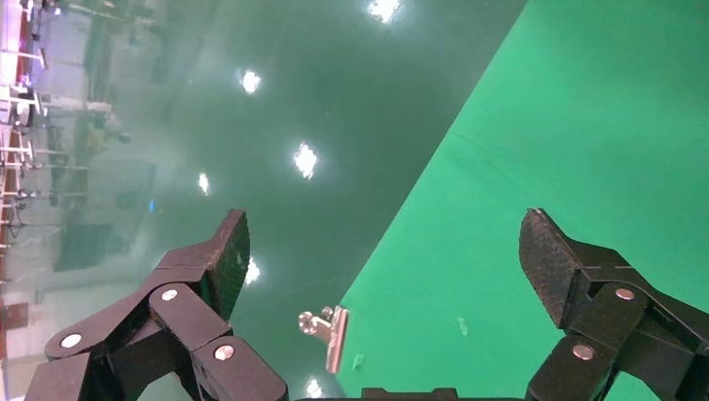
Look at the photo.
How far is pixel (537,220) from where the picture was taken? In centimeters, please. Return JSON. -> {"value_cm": 14}
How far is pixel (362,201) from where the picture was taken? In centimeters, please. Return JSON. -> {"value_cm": 45}
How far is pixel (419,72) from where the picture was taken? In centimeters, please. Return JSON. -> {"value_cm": 39}
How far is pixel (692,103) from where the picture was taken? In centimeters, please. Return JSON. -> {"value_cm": 25}
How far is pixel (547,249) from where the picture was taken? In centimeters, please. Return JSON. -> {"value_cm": 13}
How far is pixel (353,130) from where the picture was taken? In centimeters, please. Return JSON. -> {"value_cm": 46}
